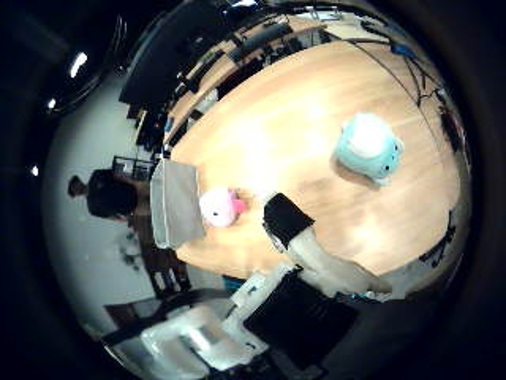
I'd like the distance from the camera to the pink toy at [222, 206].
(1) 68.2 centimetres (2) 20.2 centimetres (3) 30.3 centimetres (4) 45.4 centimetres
(3)
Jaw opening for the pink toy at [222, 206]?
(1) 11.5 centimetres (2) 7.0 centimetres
(1)
